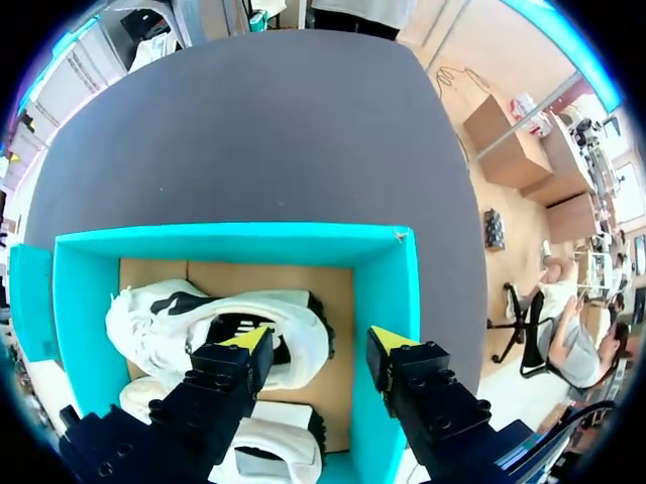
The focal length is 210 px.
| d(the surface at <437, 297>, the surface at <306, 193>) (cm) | 23 |
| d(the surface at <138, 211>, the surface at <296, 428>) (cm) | 38 |
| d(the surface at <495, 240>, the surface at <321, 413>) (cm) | 144 |
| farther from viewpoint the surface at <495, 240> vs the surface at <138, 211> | surface at <495, 240> |
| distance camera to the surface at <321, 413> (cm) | 22 |
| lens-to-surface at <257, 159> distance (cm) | 27 |
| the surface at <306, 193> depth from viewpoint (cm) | 27 |
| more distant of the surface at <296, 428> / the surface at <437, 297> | surface at <437, 297> |
